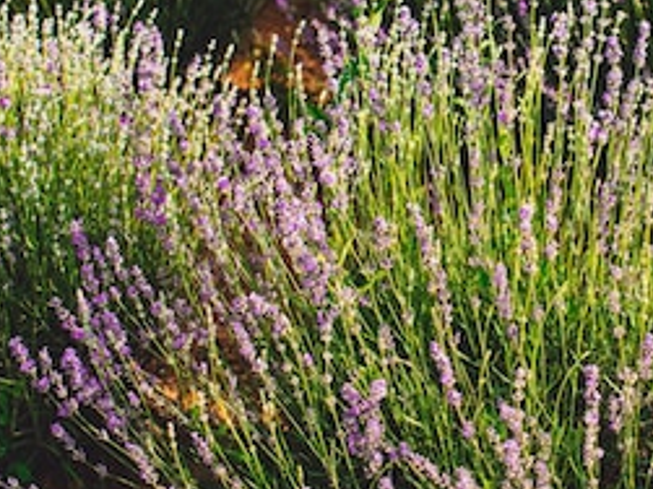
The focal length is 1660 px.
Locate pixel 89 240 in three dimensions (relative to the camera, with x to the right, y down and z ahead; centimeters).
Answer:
(-43, -1, 314)

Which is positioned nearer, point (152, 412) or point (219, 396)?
point (219, 396)

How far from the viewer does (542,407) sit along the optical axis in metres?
2.48

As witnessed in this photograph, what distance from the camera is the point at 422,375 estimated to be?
2588mm

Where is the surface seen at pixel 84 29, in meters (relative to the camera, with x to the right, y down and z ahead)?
(-0.46, -0.41, 3.25)

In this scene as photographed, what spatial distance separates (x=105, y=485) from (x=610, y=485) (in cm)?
98

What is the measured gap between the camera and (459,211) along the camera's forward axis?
3.02 m

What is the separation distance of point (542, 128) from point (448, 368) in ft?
5.43

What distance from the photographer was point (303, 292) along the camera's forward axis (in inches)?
109

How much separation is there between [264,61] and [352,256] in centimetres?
161

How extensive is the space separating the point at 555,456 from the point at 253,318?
514mm

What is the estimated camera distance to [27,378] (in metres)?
3.09

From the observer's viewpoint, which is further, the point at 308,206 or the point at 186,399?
the point at 186,399

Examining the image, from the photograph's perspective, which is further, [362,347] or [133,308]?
[133,308]

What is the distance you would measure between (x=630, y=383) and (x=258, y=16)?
255 centimetres

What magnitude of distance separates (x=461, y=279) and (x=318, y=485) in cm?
41

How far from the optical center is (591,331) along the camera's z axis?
104 inches

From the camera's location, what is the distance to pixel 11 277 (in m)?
3.10

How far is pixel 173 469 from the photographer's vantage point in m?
2.85

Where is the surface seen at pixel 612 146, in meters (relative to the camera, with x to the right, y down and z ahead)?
(0.48, -0.16, 2.78)

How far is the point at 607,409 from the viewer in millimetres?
2642
